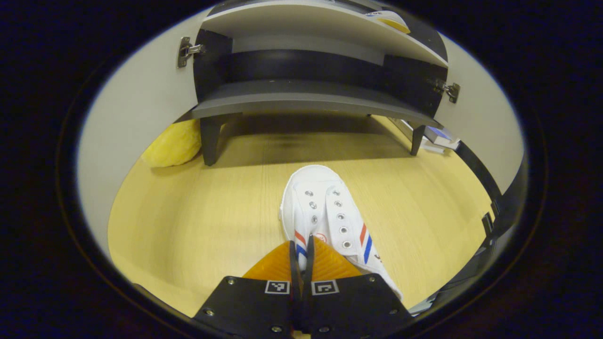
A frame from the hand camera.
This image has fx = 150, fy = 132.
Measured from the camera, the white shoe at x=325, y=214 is 14.6 cm away.
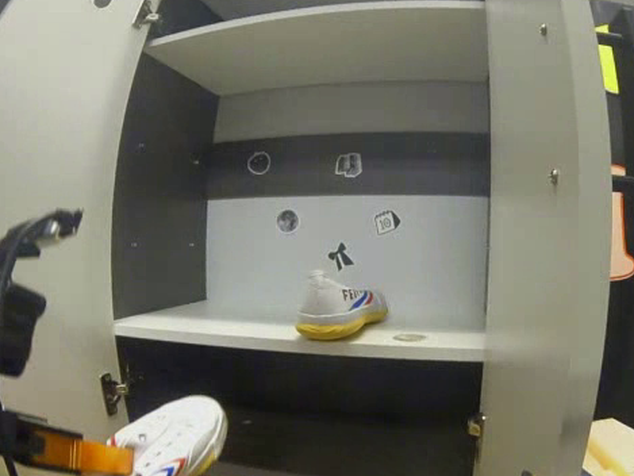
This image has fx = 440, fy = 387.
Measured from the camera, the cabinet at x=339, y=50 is 59.0 cm away.
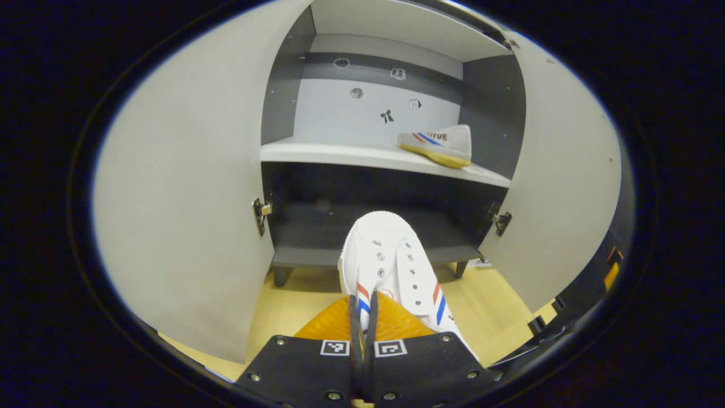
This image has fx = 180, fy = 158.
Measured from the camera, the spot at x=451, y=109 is 23.7 cm away.
